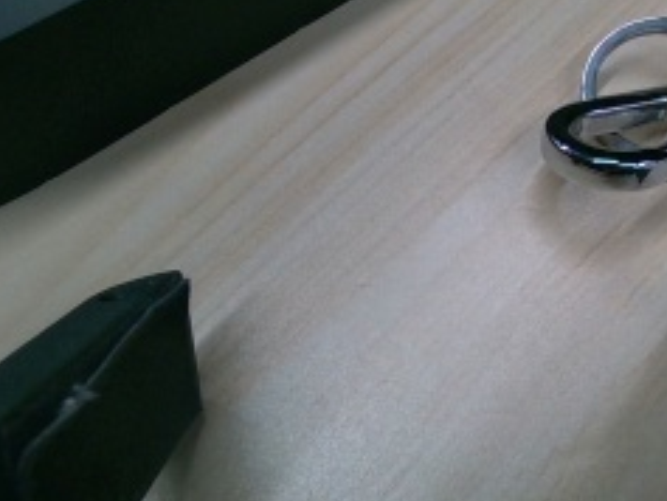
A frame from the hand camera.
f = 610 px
**Please report the distance between the lens and point (485, 7). (Unit: cm)**
Close to 13.3 centimeters.

**Which one is farther, camera-wise: point (54, 271) or point (558, 488)?**
That would be point (54, 271).

**Distance between point (553, 7) and point (485, 7) please
(Unit: cm)**
1.5 centimeters

**Estimate the distance from the camera to point (448, 144). (Unit: cm)**
Approximately 11.7 centimeters.

